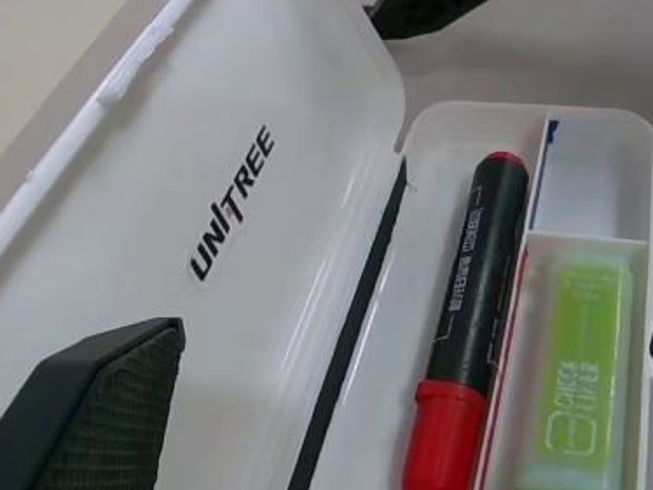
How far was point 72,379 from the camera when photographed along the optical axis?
7.4cm

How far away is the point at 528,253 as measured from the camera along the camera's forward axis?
220 millimetres

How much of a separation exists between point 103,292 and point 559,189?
15.6 centimetres

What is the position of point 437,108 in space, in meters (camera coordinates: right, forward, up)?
(0.043, 0.267, 0.052)

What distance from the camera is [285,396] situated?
0.194 meters

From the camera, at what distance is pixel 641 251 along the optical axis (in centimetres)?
20.6

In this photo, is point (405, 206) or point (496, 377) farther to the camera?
point (405, 206)

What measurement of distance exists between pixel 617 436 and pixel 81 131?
14.7 cm

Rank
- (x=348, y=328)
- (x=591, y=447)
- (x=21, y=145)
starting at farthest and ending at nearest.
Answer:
(x=21, y=145)
(x=348, y=328)
(x=591, y=447)

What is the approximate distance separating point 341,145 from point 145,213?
93mm

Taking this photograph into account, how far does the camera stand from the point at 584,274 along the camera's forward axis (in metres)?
0.204

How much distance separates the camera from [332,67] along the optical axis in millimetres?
243

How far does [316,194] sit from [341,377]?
6.0 cm

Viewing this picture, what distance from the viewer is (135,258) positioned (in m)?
0.161

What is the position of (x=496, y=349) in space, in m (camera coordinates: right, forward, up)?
(0.050, 0.197, -0.031)

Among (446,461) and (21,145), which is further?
(21,145)

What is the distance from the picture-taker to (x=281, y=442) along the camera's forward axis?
0.186m

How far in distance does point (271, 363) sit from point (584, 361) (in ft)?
0.286

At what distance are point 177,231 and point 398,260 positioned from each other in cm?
8.6

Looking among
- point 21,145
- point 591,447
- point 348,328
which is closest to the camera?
point 591,447

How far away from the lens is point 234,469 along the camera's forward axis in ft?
0.573

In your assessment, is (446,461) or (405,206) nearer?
(446,461)

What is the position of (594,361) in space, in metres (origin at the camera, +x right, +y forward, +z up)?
(0.074, 0.185, -0.032)
